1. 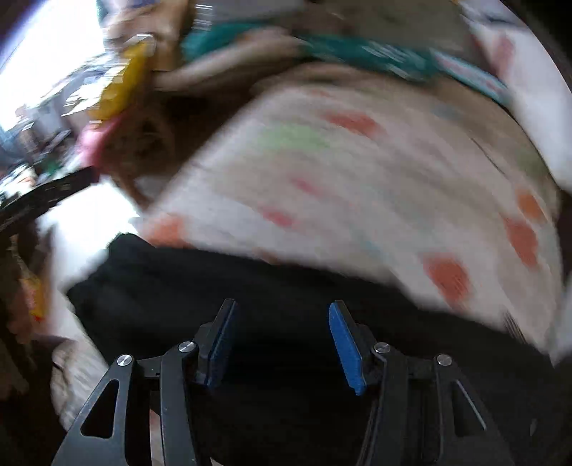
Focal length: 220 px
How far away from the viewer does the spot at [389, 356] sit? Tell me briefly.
About 67mm from the camera.
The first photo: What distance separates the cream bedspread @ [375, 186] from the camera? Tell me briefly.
Approximately 225mm.
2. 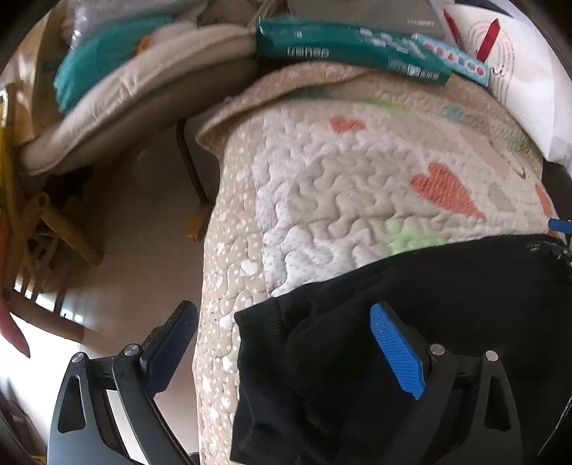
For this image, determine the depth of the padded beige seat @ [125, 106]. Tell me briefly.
Looks like 182mm.
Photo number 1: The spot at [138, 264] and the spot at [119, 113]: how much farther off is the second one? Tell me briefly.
292mm more distance.
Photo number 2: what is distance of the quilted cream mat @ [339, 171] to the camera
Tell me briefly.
The quilted cream mat @ [339, 171] sits about 176mm away.
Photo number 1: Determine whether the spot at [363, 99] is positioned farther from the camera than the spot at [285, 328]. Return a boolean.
true
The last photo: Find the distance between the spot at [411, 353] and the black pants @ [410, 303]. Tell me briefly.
Approximately 55mm.
